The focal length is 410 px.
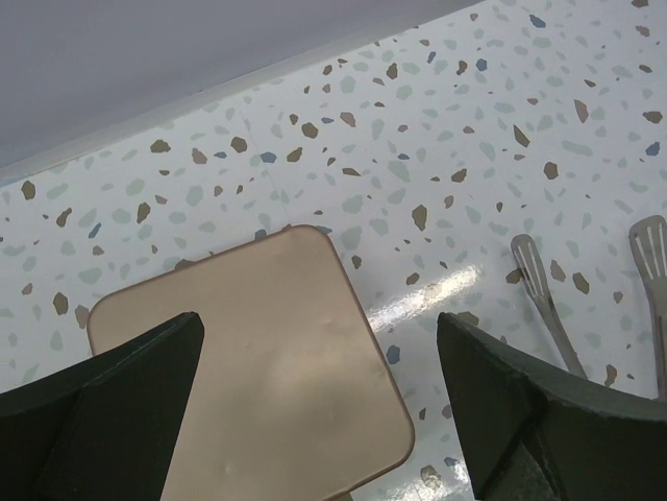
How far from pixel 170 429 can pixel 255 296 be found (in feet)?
0.568

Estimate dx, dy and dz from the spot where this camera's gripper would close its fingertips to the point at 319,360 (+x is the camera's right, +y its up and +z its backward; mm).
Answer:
(-6, -49, -132)

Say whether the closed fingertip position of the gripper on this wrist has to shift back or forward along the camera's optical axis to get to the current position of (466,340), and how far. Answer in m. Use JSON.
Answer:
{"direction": "back", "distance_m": 0.032}

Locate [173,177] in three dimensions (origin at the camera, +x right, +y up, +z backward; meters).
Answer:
(-0.160, 0.073, -0.388)

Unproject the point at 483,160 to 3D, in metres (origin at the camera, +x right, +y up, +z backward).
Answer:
(0.140, 0.092, -0.397)

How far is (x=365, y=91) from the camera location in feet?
1.370

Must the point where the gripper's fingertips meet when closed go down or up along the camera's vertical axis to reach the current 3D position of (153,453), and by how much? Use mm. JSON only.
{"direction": "down", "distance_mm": 29}

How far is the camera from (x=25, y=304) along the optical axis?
35.3cm

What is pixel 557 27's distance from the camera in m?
0.444

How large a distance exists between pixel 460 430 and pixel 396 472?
0.232 meters

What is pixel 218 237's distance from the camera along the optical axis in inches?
14.64

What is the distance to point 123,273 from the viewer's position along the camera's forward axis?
14.22 inches

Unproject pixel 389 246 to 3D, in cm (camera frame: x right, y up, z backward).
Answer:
(4.5, 0.6, -37.1)

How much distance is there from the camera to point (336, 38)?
1.414ft

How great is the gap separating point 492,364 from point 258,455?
8.38 inches

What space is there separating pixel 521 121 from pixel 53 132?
18.00 inches

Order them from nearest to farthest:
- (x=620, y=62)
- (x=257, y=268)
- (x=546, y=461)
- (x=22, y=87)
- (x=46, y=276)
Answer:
(x=546, y=461), (x=257, y=268), (x=22, y=87), (x=46, y=276), (x=620, y=62)

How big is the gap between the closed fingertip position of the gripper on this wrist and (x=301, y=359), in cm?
14.2

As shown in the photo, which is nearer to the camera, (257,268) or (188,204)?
(257,268)

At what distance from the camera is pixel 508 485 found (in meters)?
0.089

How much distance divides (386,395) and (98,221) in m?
0.302

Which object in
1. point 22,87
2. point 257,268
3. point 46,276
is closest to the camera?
point 257,268

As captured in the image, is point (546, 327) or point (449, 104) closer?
point (546, 327)

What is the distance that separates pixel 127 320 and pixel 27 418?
9.35 inches

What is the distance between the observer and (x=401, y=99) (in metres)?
0.415

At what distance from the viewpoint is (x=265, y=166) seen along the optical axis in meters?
0.393

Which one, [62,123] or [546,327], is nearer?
[546,327]
